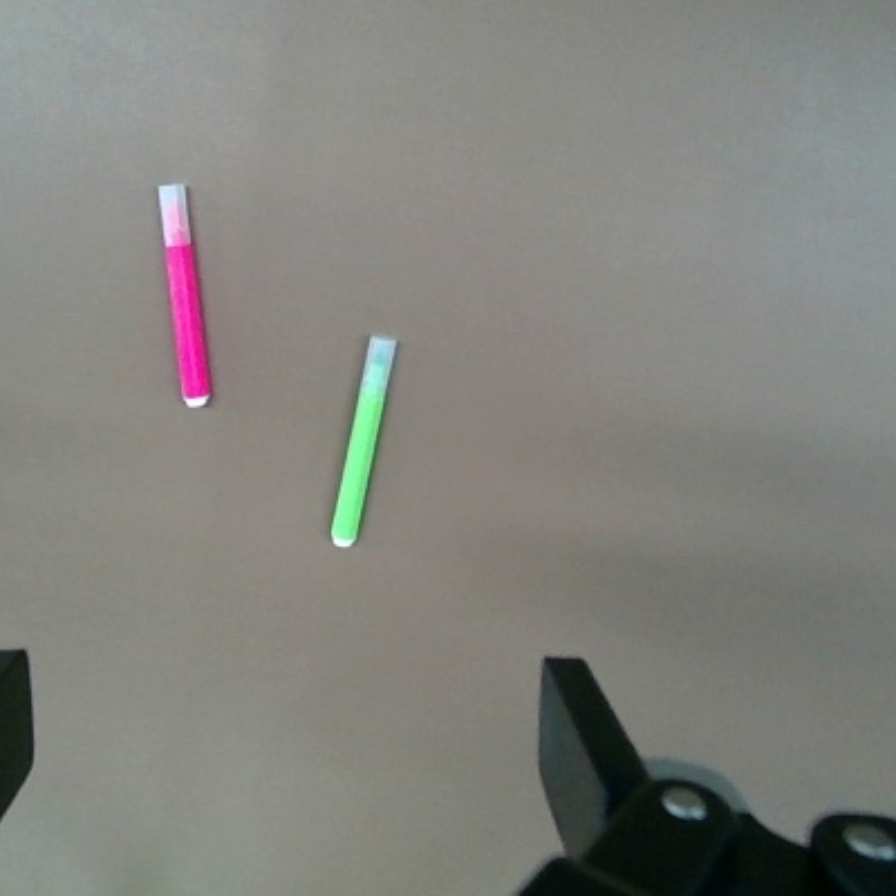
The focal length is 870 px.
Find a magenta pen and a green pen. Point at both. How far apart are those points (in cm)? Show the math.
Magenta pen: at (187, 299), depth ≈ 51.4 cm
Green pen: at (364, 444), depth ≈ 52.4 cm
Gap in the image plane ≈ 13.6 cm
Depth gap = 52.4 - 51.4 = 1.0 cm
Straight-line distance = √(gap in the image plane² + depth gap²) = √(13.6² + 1.0²) = 13.6 cm
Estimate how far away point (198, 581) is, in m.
0.558
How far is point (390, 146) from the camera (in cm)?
49.9
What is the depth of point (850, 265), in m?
0.493
